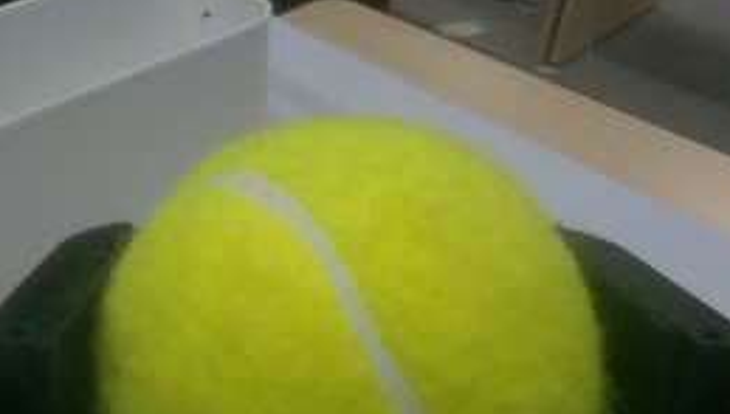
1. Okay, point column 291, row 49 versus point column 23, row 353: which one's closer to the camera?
Pretty sure it's point column 23, row 353.
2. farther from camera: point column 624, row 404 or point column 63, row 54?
point column 63, row 54
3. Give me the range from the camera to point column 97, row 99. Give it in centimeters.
Around 21.8 centimeters.
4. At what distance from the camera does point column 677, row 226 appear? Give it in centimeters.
Roughly 31.8 centimeters from the viewpoint.
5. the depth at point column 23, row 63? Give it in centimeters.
Maybe 27.6 centimeters.
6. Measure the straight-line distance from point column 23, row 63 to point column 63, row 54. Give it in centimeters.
~2.0 centimeters
